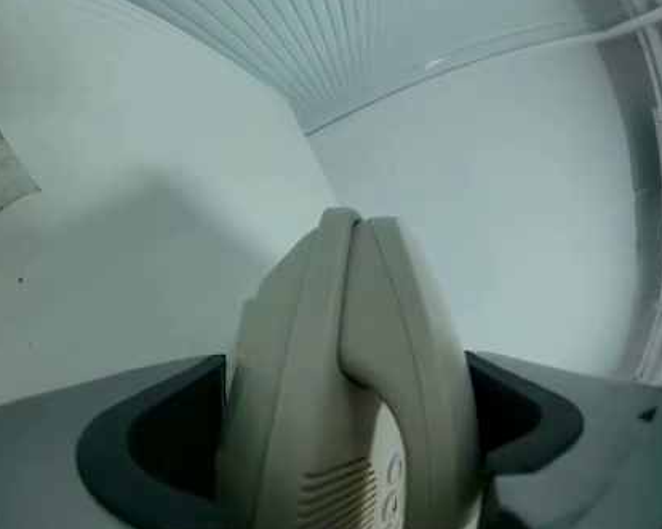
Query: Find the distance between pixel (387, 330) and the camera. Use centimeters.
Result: 7.1 cm
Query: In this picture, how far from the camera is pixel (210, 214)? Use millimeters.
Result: 165 mm
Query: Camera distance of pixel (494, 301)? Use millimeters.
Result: 1286 mm
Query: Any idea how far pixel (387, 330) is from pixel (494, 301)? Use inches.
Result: 61.9 in
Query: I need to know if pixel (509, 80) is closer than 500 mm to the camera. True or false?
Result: false
